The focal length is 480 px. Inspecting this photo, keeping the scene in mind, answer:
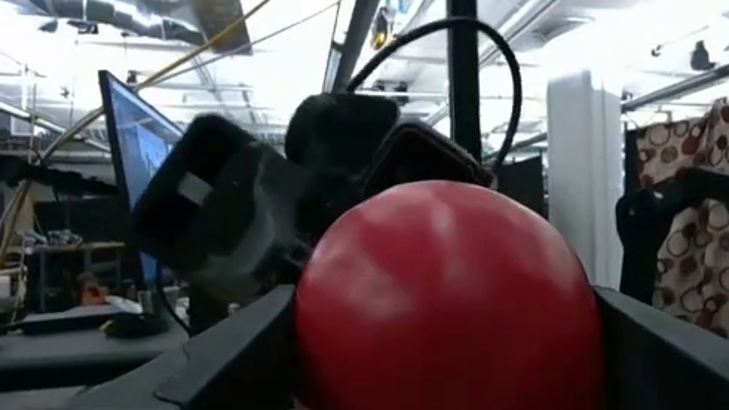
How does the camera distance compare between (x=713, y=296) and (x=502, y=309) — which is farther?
(x=713, y=296)

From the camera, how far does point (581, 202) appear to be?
13.693ft

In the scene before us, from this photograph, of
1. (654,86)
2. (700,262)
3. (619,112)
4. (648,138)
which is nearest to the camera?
(700,262)

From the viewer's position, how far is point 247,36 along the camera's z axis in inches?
166.54

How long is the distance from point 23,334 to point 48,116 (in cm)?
454.4

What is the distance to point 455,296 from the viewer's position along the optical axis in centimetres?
8.3

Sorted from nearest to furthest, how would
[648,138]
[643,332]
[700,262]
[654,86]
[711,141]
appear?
[643,332] → [711,141] → [700,262] → [648,138] → [654,86]

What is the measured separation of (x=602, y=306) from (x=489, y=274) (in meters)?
0.028

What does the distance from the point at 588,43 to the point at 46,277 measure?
18.626ft

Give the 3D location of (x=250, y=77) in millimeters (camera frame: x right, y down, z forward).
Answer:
(-1072, -1200, 4701)

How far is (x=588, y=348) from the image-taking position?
87mm

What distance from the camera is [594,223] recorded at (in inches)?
159.93

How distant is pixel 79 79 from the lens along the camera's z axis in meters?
4.618

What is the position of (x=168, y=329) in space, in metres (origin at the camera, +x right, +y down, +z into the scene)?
(-0.423, 0.270, 1.066)

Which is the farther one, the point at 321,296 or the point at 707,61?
the point at 707,61

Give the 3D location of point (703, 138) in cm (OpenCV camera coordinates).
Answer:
(182.9, -35.8, 246.1)

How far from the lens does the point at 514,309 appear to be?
8.3 centimetres

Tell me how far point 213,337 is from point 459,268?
0.043 meters

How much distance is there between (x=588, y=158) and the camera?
406.3 cm

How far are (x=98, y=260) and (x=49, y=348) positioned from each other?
15.633 feet

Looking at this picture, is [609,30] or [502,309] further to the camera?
[609,30]

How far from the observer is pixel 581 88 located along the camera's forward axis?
4.099 meters

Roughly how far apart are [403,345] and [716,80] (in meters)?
5.508
